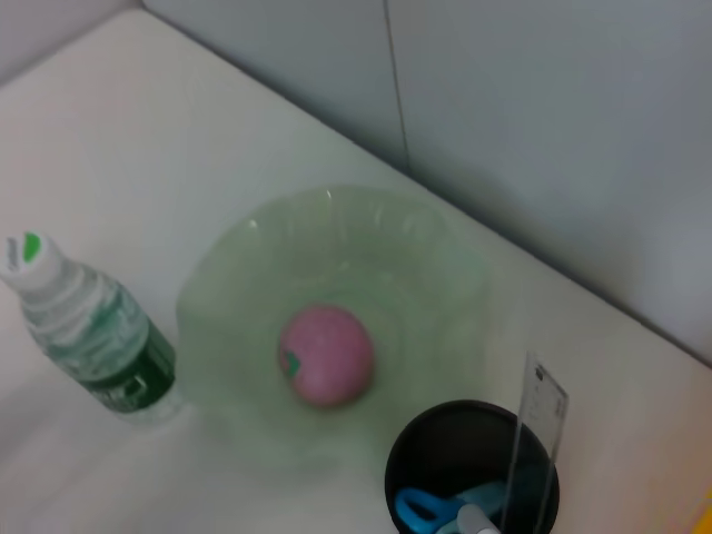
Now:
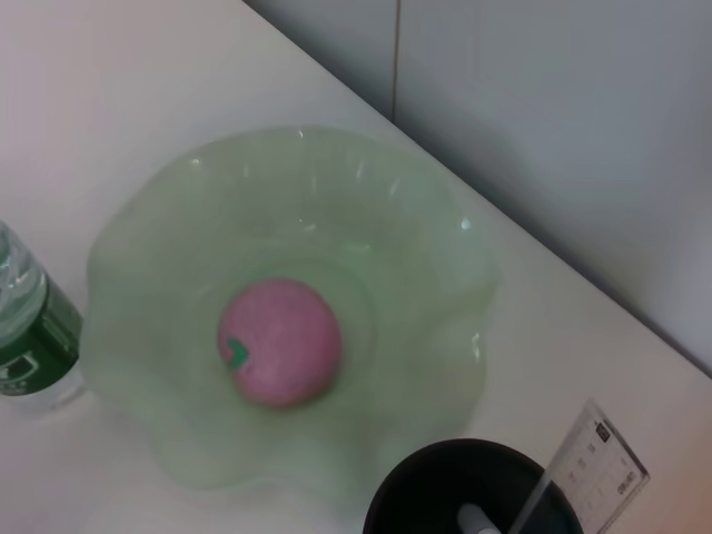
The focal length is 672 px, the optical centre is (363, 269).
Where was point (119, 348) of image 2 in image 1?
[204, 369]
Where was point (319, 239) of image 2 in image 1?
[352, 274]
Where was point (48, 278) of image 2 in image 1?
[150, 321]
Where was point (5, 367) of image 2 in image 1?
[122, 387]
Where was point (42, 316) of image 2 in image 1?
[148, 347]
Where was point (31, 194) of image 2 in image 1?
[128, 262]
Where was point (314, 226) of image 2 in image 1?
[347, 264]
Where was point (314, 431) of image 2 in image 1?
[358, 423]
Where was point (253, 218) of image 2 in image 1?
[298, 262]
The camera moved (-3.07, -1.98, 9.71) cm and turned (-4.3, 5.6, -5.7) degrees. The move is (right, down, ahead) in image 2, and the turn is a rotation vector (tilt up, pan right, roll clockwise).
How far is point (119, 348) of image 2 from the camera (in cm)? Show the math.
In image 1: (204, 369)
Lens distortion: small
Corrected for the turn = (204, 369) rotated by (4.3, -5.6, 5.7) degrees = (127, 300)
Shift in y = 300 - 348 = -48 px
Pixels from centre = 300 - 269 = 31 px
Depth = (focal length * move down - pixels from centre * move ahead) / shift = (672 * (-1.98) - 31 * 9.71) / (-48) = (-1330.56 - 301.01) / (-48) = -1631.57 / (-48) = 34.0 cm
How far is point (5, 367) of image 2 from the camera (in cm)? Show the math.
In image 1: (122, 387)
Lens distortion: small
Corrected for the turn = (122, 387) rotated by (4.3, -5.6, 5.7) degrees = (39, 311)
Shift in y = 311 - 367 = -56 px
Pixels from centre = 311 - 269 = 42 px
Depth = (focal length * move down - pixels from centre * move ahead) / shift = (672 * (-1.98) - 42 * 9.71) / (-56) = (-1330.56 - 407.82) / (-56) = -1738.38 / (-56) = 31.0 cm
